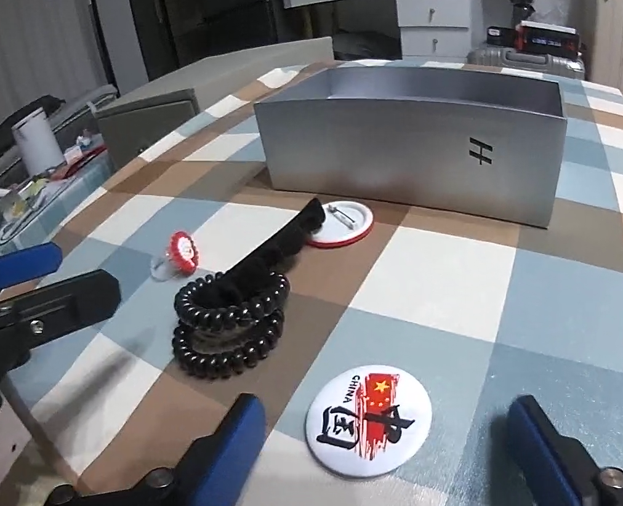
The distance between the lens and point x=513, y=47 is 1.232 meters.
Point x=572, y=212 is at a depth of 0.184 meters.
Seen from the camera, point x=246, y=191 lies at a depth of 0.274 meters.
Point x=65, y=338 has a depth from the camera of 0.192 meters.
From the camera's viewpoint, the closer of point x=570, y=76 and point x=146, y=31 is point x=570, y=76.
